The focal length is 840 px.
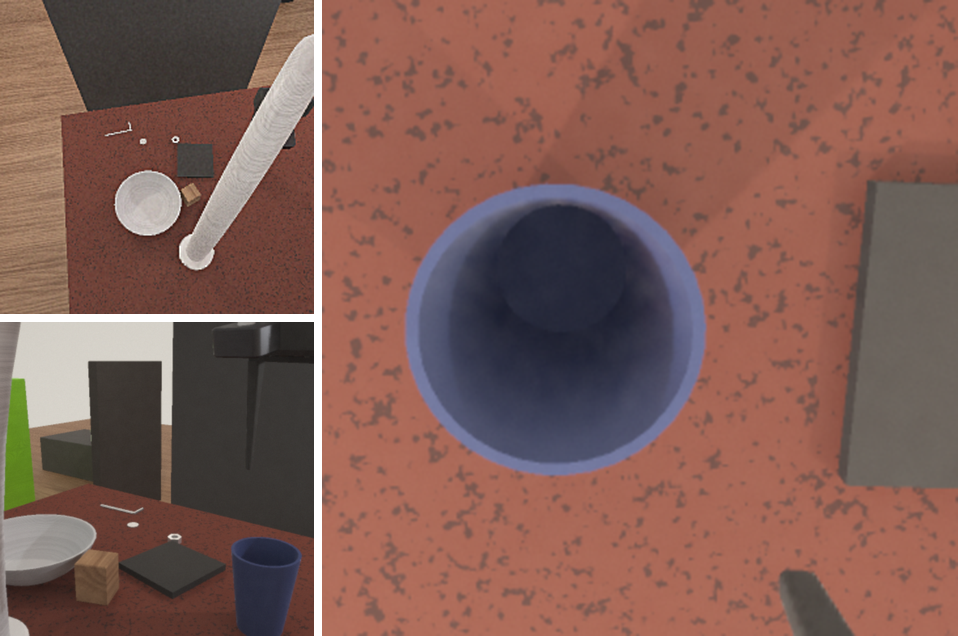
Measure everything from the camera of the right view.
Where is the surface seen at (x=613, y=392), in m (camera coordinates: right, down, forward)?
(-0.007, 0.020, 0.234)

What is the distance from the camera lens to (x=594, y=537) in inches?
12.16

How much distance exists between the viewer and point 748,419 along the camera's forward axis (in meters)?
0.303

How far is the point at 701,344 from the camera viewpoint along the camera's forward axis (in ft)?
0.659

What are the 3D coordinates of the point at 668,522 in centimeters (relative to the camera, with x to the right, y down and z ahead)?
(1.0, 7.4, 31.0)

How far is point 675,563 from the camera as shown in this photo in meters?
0.314

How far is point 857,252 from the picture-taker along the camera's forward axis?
0.291m

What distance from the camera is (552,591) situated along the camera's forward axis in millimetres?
313

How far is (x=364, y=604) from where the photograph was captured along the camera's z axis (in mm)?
309

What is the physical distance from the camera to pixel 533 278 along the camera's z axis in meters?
0.281

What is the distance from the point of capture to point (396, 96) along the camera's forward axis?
0.267 m
